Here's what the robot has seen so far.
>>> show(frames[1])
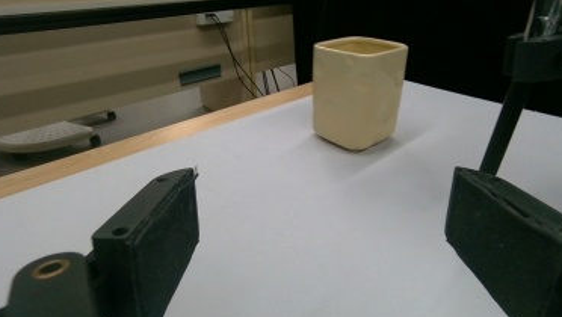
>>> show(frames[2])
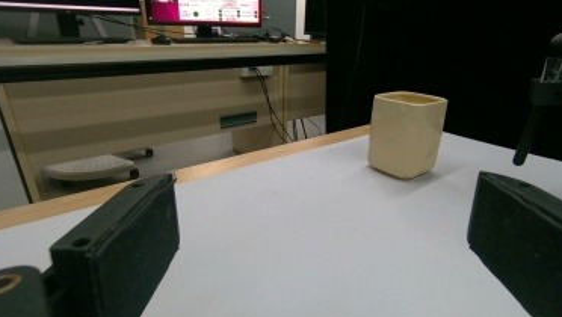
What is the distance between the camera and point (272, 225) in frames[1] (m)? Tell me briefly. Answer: Somewhere near 0.273m.
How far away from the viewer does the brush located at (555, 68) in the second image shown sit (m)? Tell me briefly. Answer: 0.328m from the camera.
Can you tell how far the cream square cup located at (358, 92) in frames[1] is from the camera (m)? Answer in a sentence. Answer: It's about 0.333m away.
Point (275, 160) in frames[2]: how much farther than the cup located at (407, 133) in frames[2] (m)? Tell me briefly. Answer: by 0.096m
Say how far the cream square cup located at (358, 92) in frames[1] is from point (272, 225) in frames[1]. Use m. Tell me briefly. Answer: Roughly 0.161m in a straight line.
